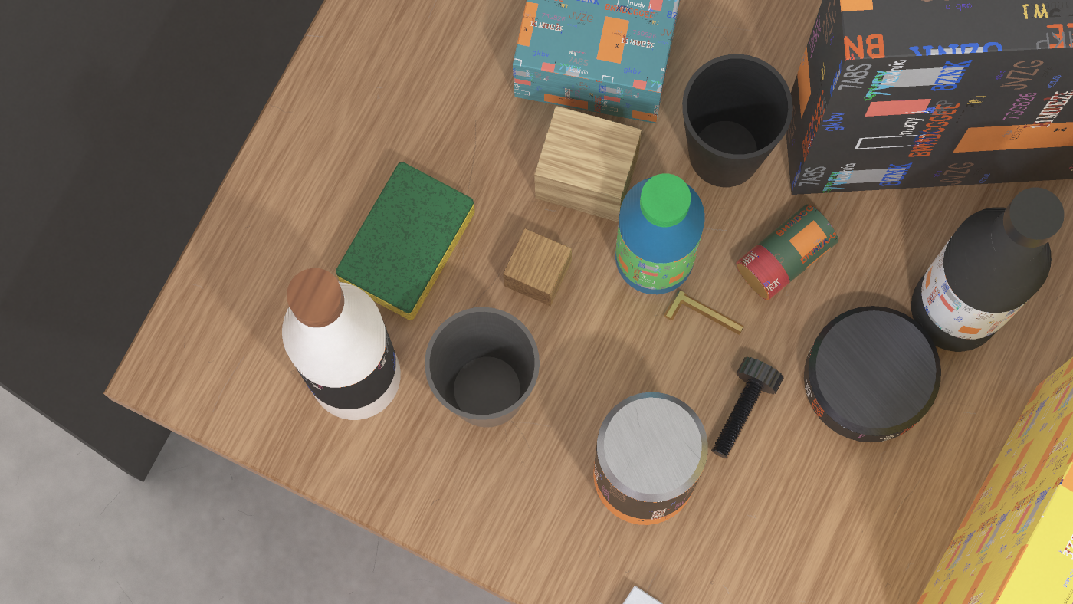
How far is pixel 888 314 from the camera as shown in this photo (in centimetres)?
130.1

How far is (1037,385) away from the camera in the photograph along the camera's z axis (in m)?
1.32

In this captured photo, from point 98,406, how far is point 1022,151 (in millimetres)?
1006

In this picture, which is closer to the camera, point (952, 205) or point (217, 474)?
point (952, 205)

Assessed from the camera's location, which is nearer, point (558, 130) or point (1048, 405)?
point (1048, 405)

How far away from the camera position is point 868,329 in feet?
4.26

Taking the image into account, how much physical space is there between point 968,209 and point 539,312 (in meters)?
0.29

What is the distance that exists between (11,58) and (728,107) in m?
0.49

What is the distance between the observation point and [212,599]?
2205 mm

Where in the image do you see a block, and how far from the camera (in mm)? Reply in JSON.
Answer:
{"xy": [537, 267], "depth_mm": 1312}

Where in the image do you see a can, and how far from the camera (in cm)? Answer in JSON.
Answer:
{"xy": [872, 374], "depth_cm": 129.2}

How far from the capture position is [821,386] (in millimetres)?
1291

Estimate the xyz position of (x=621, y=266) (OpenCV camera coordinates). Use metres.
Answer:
(0.056, -0.023, 1.320)

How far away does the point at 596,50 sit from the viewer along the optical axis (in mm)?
1311

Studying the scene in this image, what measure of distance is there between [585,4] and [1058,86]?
0.32 meters

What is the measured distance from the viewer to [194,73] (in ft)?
5.78

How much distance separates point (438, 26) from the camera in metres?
1.39

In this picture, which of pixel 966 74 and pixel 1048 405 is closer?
pixel 966 74

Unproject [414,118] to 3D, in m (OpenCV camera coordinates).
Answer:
(-0.083, -0.125, 1.371)
